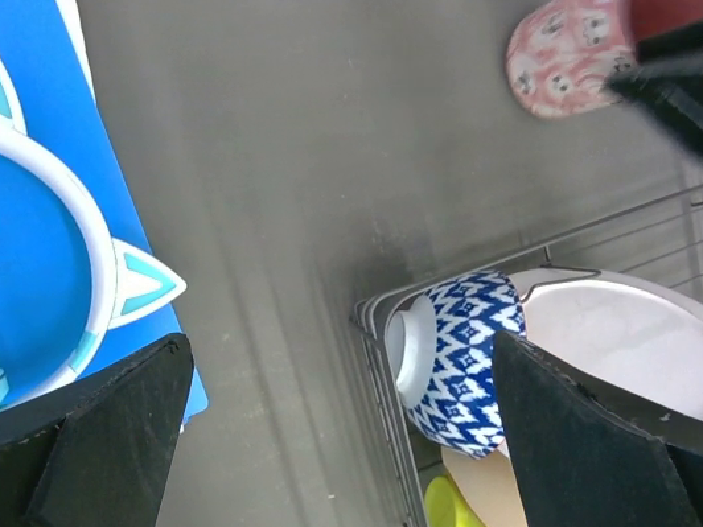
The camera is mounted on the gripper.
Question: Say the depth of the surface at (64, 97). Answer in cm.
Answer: That's 30.6 cm.

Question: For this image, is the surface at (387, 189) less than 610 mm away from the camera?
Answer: Yes

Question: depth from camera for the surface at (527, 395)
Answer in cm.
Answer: 11.9 cm from the camera.

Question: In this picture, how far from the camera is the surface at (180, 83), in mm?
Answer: Depth: 335 mm.

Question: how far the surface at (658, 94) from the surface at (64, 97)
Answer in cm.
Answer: ~34.4 cm

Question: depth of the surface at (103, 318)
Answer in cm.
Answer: The camera is 29.4 cm from the surface at (103, 318).

